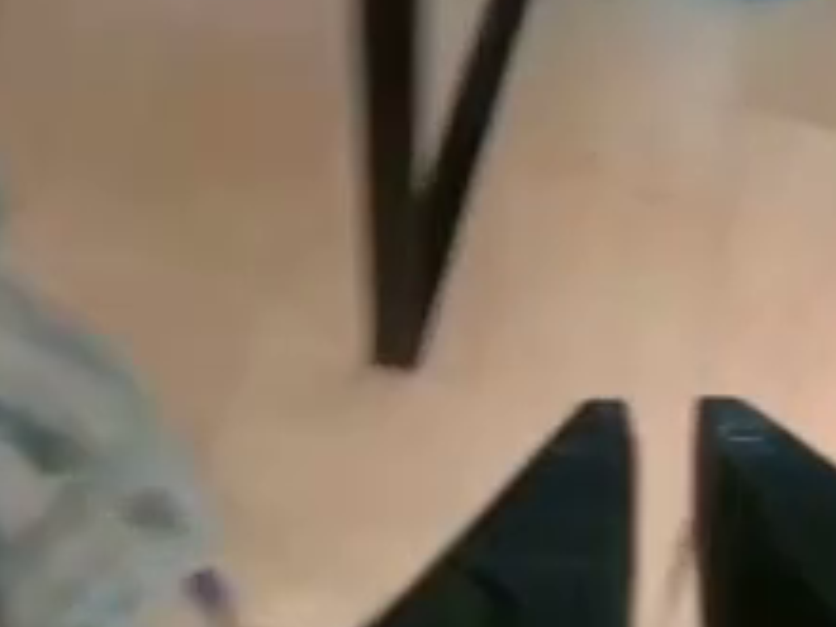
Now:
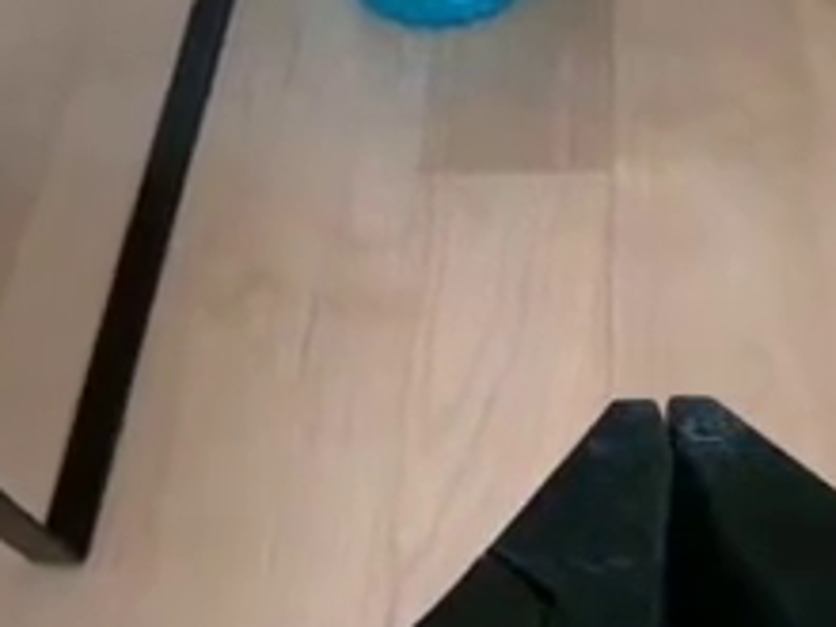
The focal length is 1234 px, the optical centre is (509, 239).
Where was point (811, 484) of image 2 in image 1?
on the gripper
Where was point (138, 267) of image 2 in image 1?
[466, 126]
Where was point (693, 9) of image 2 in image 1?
out of view
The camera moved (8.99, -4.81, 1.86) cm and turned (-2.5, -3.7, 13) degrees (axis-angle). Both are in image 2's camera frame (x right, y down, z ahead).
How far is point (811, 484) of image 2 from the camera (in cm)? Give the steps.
In image 1: it moves with the camera, so can't triangulate
Depth ≈ 8.4 cm
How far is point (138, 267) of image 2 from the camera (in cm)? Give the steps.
In image 1: (466, 126)
Lens distortion: small
With the camera's turn undone = (466, 126) rotated by (2.5, 3.7, -13) degrees = (515, 76)
Shift in x = 515 - 138 = 377 px
Pixels from centre = 515 - 509 = 6 px
Depth = (focal length · move right - pixels from centre · move ahead) / shift = (1234 · 8.99 - 6 · 1.86) / 377 = (11093.66 - 11.16) / 377 = 11082.5 / 377 = 29.4 cm
